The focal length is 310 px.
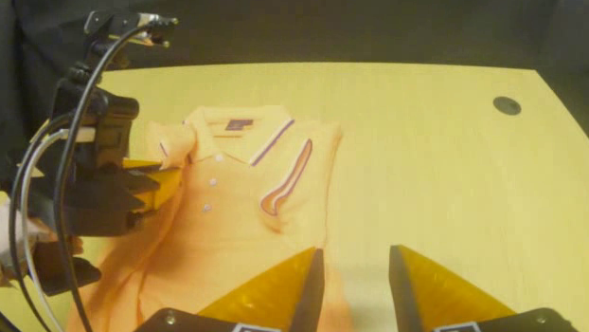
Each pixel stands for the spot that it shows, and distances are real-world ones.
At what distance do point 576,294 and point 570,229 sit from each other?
101 millimetres

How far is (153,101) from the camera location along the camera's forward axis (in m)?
0.555

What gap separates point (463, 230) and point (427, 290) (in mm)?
235

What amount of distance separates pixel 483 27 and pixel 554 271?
517mm

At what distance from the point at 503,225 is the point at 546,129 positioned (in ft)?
0.779

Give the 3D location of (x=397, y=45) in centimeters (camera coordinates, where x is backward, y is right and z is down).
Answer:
(-52.5, 19.6, -26.7)

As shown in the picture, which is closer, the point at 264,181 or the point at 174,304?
the point at 174,304

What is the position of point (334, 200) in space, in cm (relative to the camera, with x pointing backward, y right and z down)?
(-35.4, 4.6, 4.7)

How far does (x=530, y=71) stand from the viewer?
0.482 meters

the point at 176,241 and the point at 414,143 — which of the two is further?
the point at 414,143

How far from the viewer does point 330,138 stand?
1.329 ft

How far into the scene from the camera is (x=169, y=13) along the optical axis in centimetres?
54.7

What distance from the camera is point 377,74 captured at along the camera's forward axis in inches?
20.84

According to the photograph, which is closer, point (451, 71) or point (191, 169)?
point (191, 169)

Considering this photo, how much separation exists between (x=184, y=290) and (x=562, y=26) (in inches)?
32.79

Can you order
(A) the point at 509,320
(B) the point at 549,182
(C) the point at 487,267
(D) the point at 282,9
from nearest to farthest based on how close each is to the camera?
(A) the point at 509,320 < (C) the point at 487,267 < (B) the point at 549,182 < (D) the point at 282,9

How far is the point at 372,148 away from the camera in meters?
0.403

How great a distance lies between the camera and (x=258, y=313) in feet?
0.323

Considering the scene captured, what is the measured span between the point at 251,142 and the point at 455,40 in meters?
0.451

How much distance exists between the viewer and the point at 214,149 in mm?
431

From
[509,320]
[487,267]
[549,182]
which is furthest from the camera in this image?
[549,182]

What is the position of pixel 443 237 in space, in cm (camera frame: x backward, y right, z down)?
(-29.4, 15.6, 9.4)

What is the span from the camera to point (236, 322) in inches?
3.63
